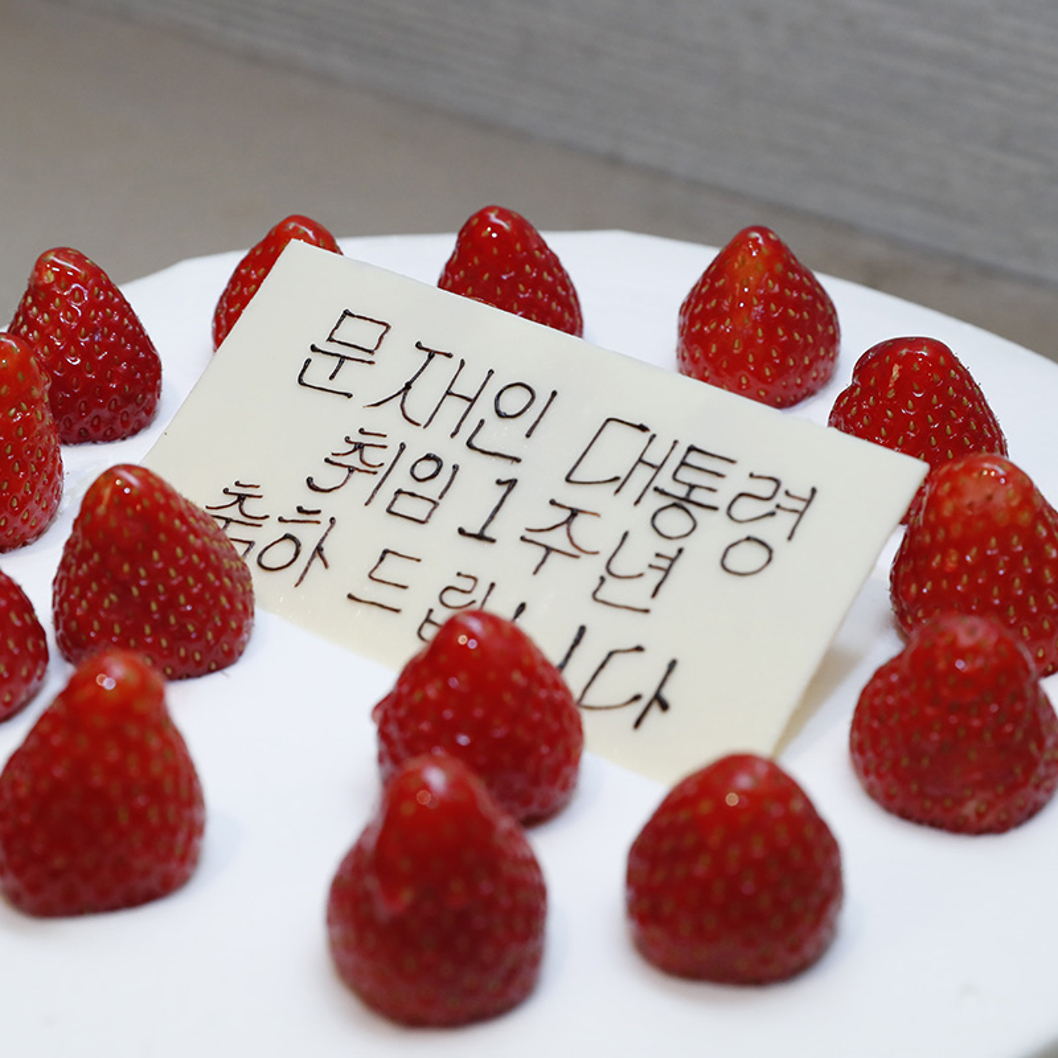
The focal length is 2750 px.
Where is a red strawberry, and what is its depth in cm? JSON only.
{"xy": [439, 901], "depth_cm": 33.9}
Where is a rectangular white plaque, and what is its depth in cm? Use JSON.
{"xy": [534, 503], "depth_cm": 42.0}
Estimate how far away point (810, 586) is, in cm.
40.1
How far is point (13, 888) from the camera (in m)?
0.364
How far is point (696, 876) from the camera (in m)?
0.348
